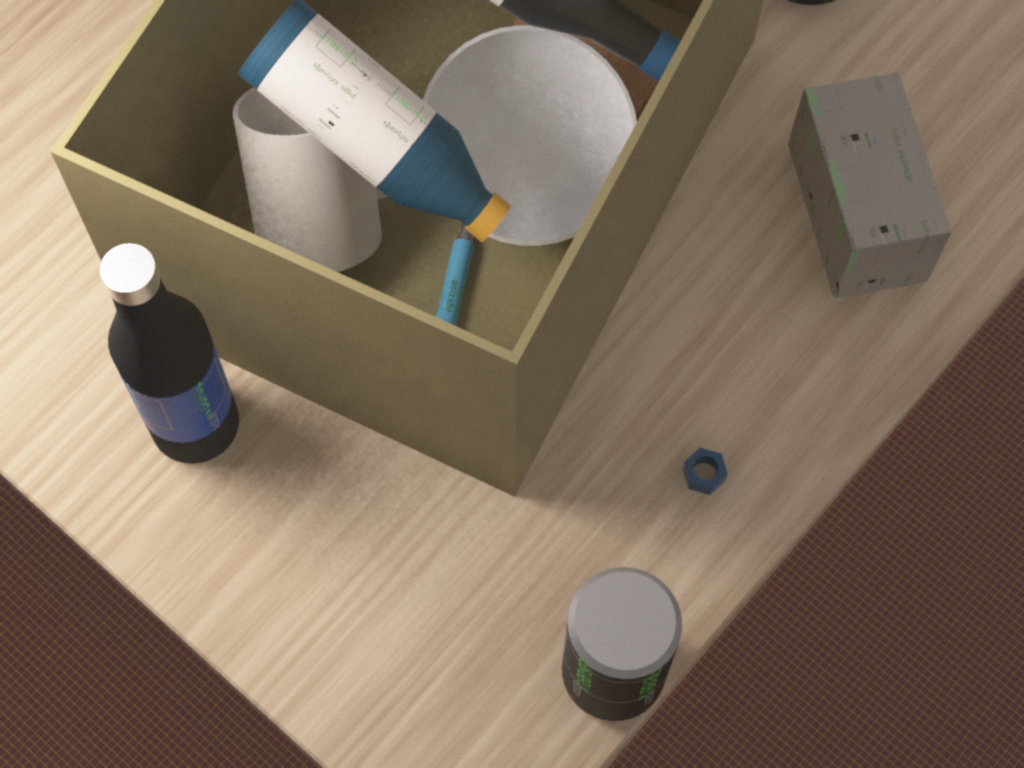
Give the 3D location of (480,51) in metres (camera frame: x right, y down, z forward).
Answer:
(-0.021, -0.224, 1.195)

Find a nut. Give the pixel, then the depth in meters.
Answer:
[707, 459], 1.177 meters

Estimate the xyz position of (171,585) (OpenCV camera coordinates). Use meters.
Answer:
(-0.221, 0.131, 1.150)

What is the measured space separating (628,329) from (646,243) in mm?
66

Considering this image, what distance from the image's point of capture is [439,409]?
1.094 m

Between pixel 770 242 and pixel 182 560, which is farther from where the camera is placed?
pixel 770 242

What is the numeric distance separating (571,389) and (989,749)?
3.236 feet

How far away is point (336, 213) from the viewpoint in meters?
1.163

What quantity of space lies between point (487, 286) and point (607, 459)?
0.493ft

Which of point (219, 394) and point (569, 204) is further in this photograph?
point (569, 204)

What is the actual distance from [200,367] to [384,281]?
0.658 ft

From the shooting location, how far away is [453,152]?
3.581 feet

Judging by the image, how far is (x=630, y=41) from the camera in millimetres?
1153

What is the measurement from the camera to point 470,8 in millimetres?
1320

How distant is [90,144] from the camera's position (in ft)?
3.456

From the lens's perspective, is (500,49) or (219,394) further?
(500,49)

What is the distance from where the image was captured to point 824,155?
1190 mm

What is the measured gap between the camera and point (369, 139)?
1079 millimetres
